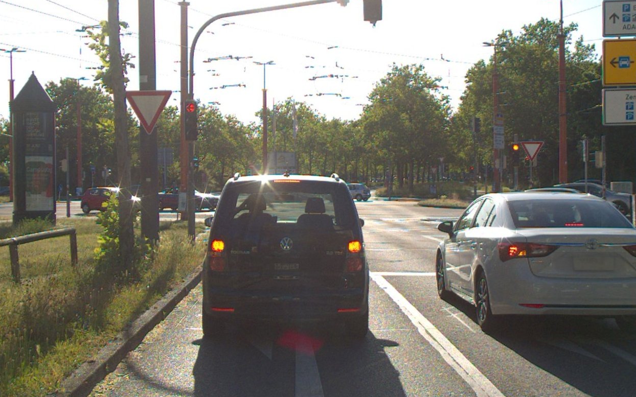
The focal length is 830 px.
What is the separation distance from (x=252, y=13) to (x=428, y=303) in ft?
29.1

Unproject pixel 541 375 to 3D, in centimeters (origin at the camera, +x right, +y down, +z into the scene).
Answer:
(187, 141, 700)

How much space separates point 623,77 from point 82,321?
18.5 metres

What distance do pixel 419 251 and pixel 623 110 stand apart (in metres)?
7.22

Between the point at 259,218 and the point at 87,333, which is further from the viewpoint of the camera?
the point at 259,218

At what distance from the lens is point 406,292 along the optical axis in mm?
12124

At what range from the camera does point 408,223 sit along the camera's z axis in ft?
118

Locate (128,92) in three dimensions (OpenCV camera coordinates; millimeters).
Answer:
(-3302, -1765, 14263)

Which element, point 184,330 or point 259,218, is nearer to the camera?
point 184,330

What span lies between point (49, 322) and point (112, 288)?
265cm

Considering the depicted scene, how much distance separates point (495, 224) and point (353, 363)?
2681mm

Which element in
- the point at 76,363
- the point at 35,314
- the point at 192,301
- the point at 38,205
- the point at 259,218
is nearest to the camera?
the point at 76,363

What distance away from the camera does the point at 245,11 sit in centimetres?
1762

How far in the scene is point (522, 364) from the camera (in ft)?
24.0

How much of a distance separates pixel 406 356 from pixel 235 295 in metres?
1.72

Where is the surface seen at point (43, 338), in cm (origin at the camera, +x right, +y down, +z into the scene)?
(-241, 118, 721)

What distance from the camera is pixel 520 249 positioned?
27.6ft

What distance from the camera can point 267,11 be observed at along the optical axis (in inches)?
692

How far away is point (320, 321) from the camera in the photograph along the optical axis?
821cm

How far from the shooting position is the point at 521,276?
836cm

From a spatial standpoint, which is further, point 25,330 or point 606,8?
point 606,8

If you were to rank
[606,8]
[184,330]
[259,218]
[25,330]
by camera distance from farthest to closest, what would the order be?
1. [606,8]
2. [259,218]
3. [184,330]
4. [25,330]

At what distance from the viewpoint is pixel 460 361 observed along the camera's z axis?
24.1 feet
